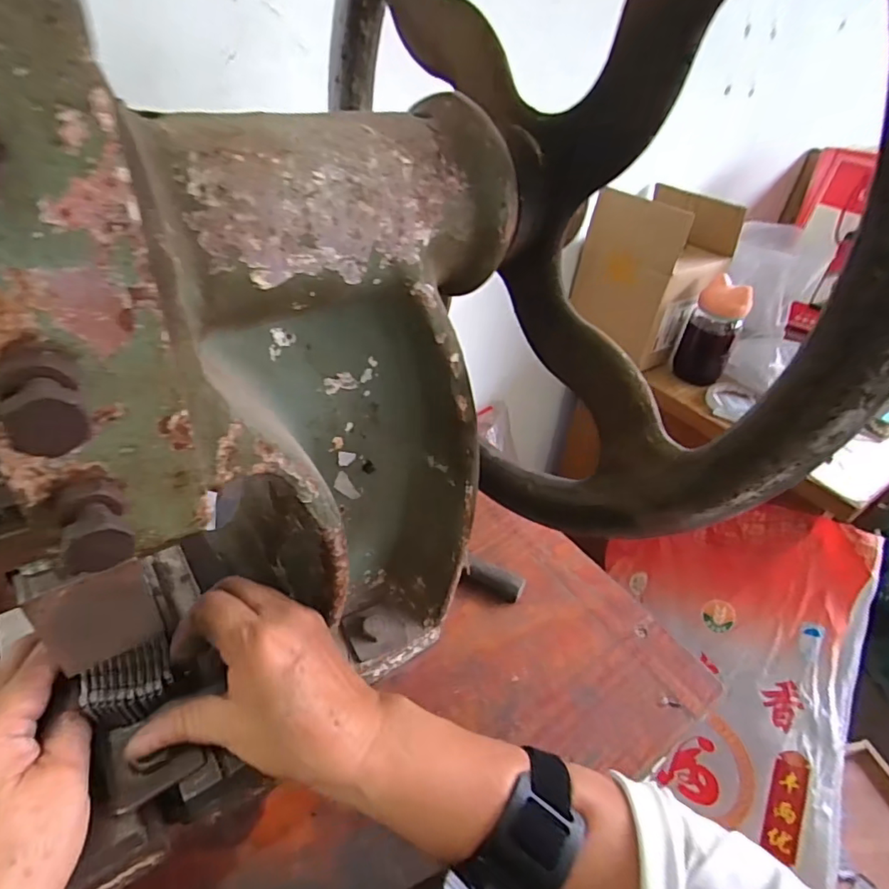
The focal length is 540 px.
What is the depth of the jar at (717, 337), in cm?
76.8
